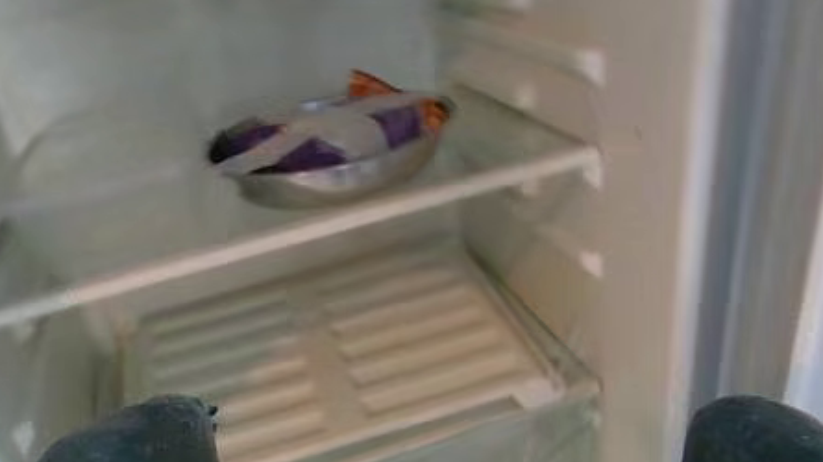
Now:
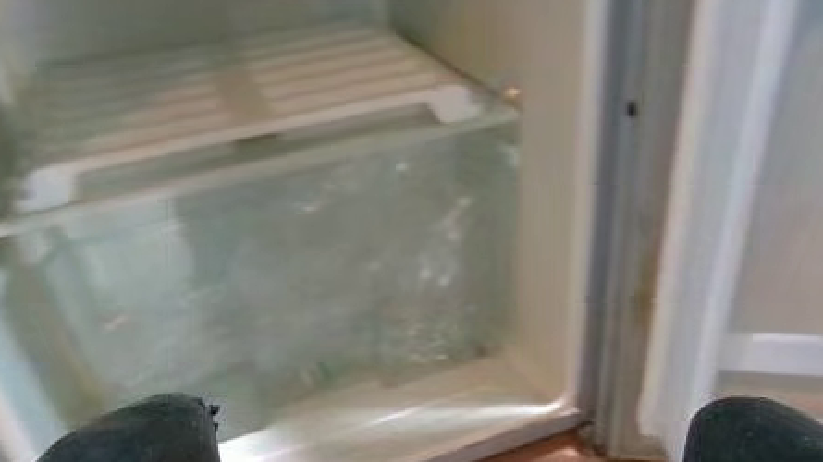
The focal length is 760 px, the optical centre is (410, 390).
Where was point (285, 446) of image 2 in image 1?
out of view
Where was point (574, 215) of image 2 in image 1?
out of view
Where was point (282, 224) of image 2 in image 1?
out of view
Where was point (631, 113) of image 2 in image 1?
hidden
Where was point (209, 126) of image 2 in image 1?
[304, 424]
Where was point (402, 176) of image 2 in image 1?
[486, 452]
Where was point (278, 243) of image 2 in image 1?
out of view
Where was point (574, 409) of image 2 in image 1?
out of view
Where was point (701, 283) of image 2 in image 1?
out of view
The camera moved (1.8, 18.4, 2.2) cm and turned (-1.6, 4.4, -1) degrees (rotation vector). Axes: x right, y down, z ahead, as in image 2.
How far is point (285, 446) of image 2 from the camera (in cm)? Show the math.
Match in image 1: out of view, so can't triangulate
Estimated depth ≈ 61.7 cm
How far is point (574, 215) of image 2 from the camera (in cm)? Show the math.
Match in image 1: out of view, so can't triangulate
Estimated depth ≈ 52.4 cm
